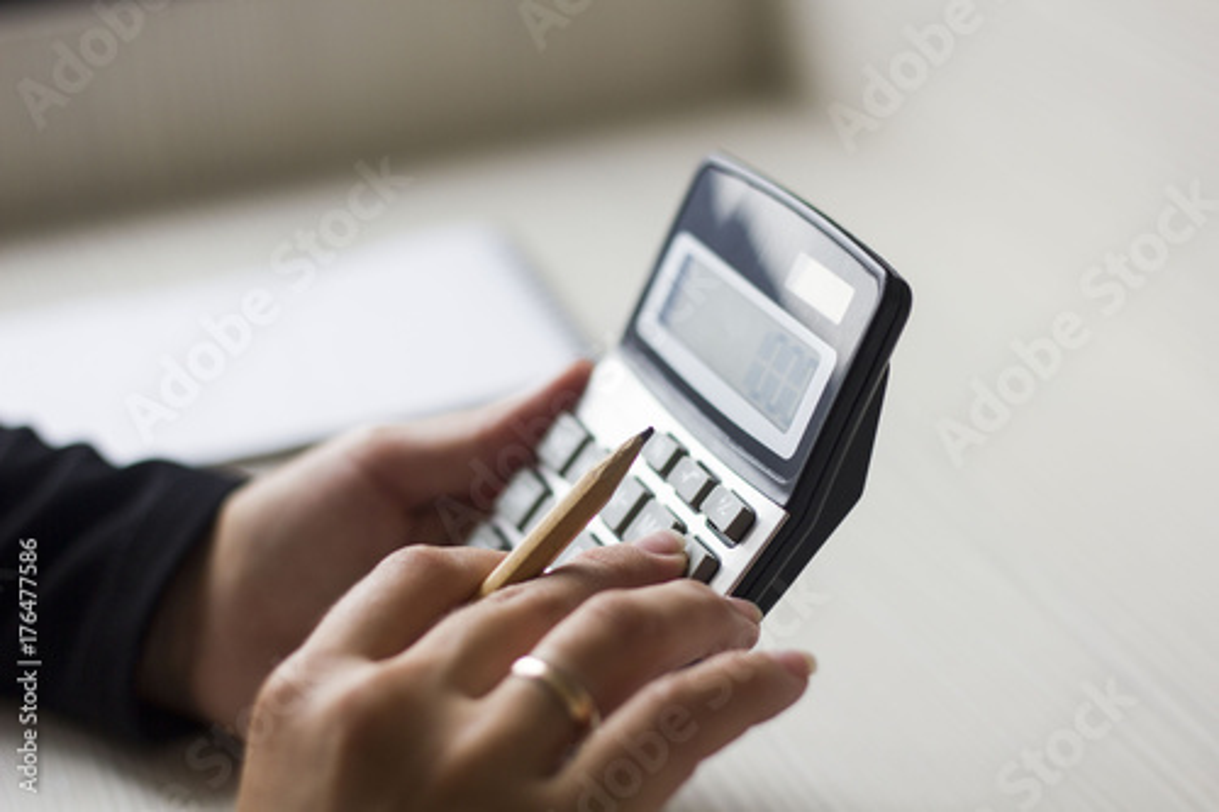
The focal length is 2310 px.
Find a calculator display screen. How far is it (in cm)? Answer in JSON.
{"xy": [735, 345], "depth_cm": 62.0}
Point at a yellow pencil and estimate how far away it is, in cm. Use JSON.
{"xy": [566, 518], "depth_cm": 54.7}
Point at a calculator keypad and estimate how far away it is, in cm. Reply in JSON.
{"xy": [627, 501], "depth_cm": 61.1}
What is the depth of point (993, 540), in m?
0.674
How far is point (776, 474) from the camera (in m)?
0.583
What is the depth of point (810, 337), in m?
0.589
